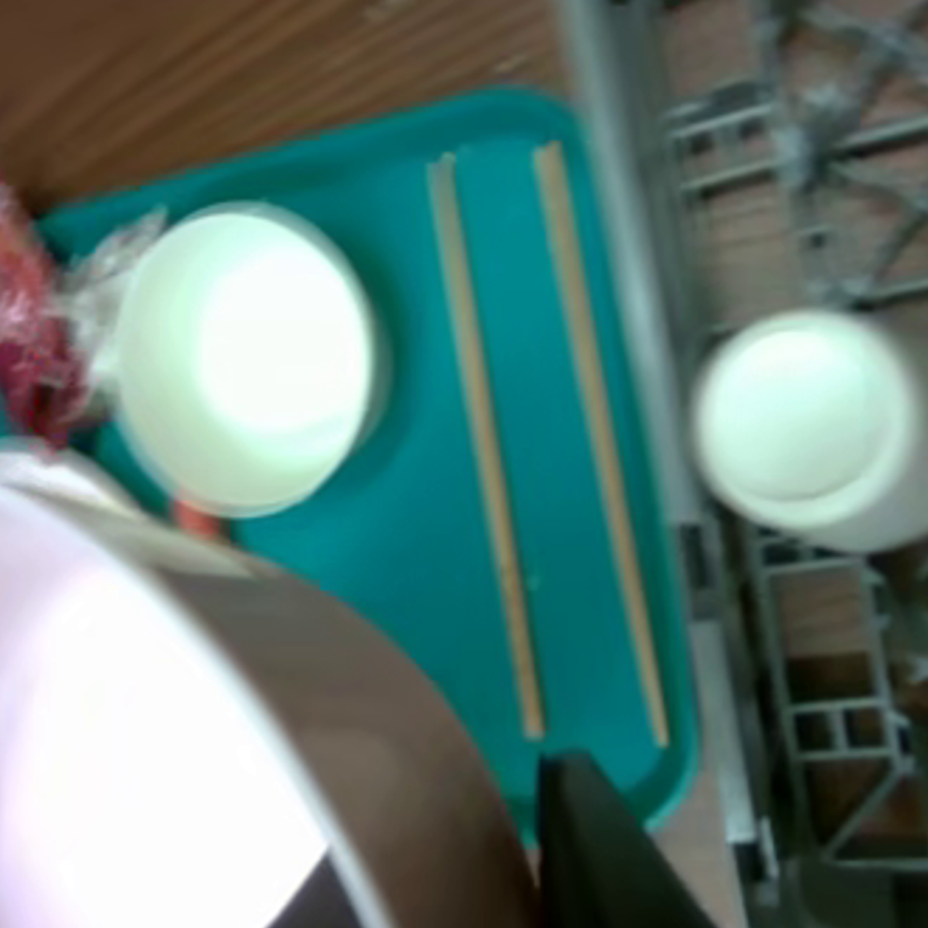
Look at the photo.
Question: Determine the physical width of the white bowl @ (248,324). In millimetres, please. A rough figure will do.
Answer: 117 millimeters.

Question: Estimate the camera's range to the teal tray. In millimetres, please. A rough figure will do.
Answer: 401 millimeters.

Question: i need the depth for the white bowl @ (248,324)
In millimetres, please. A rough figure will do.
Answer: 382 millimeters.

